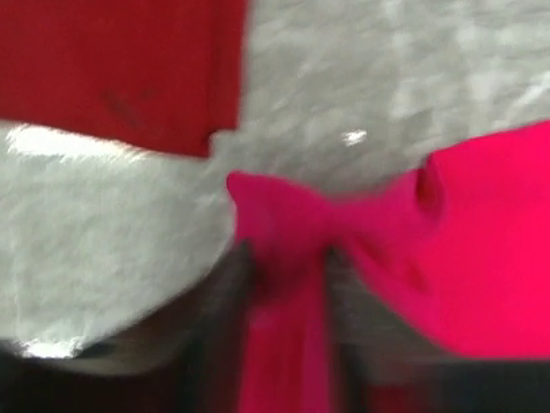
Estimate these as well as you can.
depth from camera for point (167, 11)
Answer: Maybe 199 mm.
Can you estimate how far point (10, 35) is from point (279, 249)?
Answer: Around 123 mm.
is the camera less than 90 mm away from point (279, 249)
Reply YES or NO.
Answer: NO
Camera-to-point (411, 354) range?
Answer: Depth: 75 mm.
